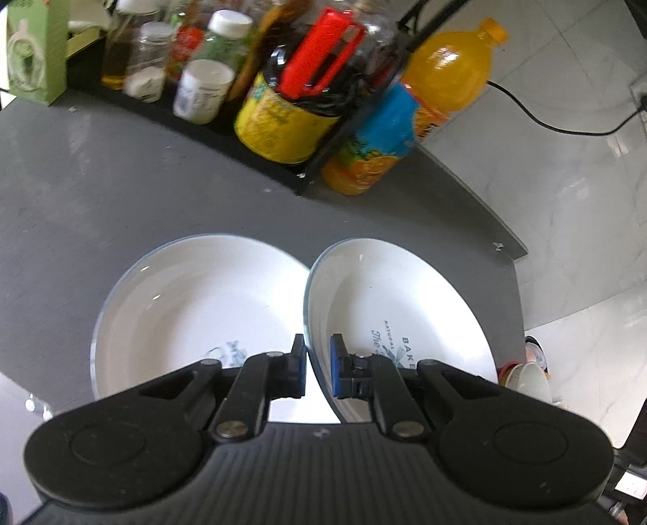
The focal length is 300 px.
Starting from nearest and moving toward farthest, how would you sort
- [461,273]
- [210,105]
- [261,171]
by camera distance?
[210,105], [261,171], [461,273]

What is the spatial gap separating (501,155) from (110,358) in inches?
24.02

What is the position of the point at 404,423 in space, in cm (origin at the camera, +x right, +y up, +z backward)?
(2.0, -3.6, -6.2)

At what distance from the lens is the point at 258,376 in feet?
0.283

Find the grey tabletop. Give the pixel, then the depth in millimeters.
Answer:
(121,182), 238 millimeters

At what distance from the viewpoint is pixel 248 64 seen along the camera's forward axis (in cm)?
25.5

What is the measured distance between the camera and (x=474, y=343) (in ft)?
0.679

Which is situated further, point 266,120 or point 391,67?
point 266,120

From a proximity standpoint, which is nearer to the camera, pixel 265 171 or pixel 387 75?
pixel 387 75

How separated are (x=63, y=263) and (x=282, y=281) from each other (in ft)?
0.666

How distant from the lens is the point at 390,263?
0.708 feet

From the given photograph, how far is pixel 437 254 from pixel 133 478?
0.472 metres

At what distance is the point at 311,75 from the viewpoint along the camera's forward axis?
22.1 cm

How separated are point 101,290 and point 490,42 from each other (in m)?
0.411

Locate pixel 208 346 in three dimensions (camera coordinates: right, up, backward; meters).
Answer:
(-0.092, -0.063, -0.233)

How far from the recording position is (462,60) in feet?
0.658

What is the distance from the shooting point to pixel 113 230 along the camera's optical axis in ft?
0.732

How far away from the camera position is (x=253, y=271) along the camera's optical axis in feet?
0.849

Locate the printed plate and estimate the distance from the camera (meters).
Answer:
[401,306], 0.217 meters
